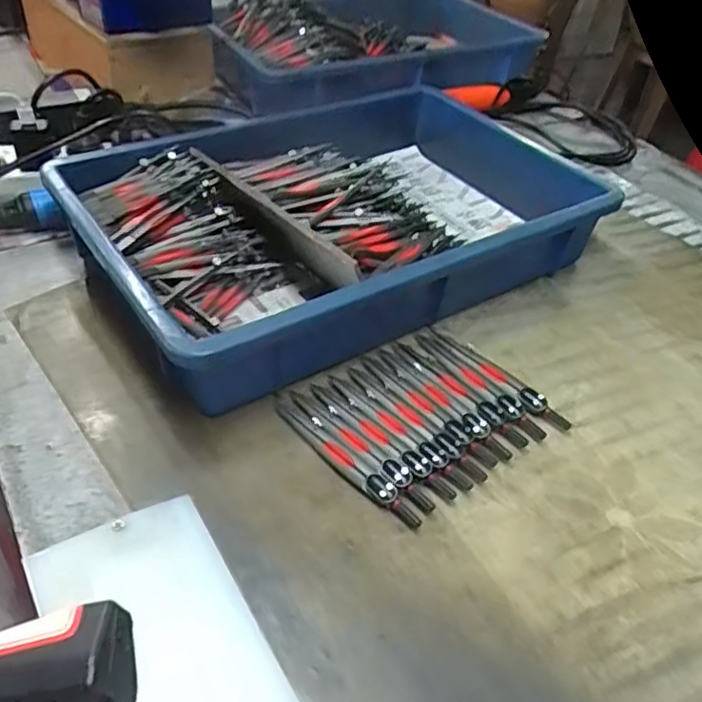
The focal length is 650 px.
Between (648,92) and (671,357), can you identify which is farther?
(648,92)

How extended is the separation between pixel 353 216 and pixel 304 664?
0.354 m

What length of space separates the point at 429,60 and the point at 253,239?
0.427 m

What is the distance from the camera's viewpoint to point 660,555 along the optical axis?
15.45 inches

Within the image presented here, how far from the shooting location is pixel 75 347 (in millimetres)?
486

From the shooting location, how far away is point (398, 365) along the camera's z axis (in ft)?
1.596

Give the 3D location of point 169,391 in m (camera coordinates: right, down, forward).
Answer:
(-0.129, 0.029, 0.460)

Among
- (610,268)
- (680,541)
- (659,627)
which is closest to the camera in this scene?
(659,627)

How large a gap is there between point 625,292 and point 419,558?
350 mm

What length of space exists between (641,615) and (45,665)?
1.010ft

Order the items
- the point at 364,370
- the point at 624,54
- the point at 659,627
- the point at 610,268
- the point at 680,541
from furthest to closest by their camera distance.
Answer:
the point at 624,54, the point at 610,268, the point at 364,370, the point at 680,541, the point at 659,627

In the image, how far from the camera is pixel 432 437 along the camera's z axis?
17.15 inches

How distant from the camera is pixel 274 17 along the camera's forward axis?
2.759ft

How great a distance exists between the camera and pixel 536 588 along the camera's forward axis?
0.368 meters

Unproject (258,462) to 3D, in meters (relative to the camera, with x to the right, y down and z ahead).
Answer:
(-0.060, 0.073, 0.421)

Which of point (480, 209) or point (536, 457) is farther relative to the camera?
point (480, 209)

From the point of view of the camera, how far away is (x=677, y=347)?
1.772 feet

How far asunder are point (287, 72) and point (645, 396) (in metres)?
0.561

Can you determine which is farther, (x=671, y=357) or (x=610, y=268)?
(x=610, y=268)

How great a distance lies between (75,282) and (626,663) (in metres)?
0.478

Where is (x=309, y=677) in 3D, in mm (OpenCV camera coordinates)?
(-20, 162, 319)

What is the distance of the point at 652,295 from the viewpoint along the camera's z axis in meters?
0.592

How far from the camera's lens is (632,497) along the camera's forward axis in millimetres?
422
